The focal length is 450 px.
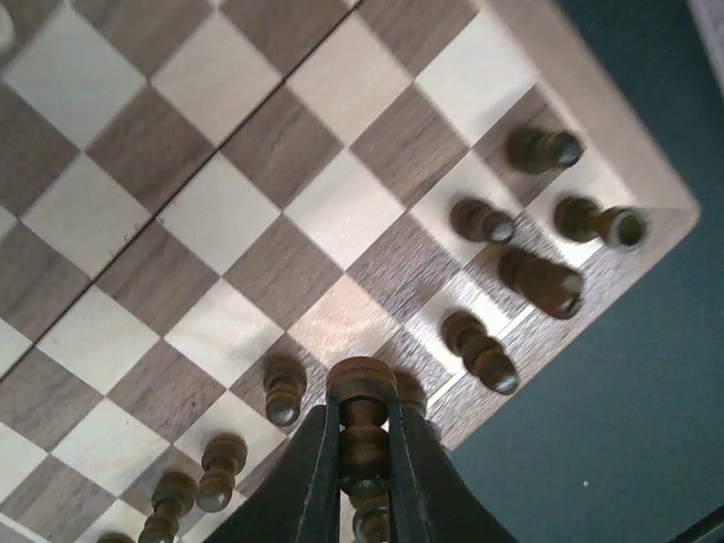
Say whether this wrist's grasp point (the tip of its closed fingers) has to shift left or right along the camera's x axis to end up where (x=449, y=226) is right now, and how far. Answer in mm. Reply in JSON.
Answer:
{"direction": "right", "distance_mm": 30}

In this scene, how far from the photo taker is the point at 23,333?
0.487 ft

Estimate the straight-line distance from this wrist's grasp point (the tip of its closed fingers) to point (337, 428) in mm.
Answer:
16

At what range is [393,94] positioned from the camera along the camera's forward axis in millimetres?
145

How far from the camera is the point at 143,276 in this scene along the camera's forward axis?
14.9cm

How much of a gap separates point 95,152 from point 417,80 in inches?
4.15

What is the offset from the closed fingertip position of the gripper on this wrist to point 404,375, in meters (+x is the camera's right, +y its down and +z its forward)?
(0.015, 0.005, 0.073)

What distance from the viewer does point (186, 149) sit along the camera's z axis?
0.464ft

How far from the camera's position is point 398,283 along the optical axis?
6.33 inches

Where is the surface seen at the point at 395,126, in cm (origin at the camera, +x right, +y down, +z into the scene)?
(1.0, -4.9, 14.8)

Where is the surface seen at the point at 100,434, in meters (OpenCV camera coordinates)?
(-0.096, 0.059, 0.160)

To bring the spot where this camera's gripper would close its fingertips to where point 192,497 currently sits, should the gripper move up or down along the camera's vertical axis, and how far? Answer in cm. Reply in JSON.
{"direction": "down", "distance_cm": 5.1}

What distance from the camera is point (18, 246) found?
14.2 cm

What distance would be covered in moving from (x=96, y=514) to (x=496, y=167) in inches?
7.74

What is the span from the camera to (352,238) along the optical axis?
15.5 centimetres

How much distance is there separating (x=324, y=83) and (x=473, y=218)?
65 millimetres

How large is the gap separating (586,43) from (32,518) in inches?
11.01

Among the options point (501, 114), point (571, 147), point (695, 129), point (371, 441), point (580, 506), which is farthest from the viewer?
point (580, 506)

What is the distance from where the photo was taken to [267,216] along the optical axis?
149 millimetres

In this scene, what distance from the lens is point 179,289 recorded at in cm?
15.1

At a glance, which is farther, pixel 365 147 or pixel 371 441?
pixel 365 147

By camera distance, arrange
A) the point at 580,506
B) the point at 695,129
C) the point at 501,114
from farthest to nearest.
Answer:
the point at 580,506
the point at 695,129
the point at 501,114

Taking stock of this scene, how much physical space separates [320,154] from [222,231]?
4.2cm

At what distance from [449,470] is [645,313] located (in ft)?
0.605

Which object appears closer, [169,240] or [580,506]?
[169,240]

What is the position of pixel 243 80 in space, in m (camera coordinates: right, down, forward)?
(-0.038, -0.061, 0.139)
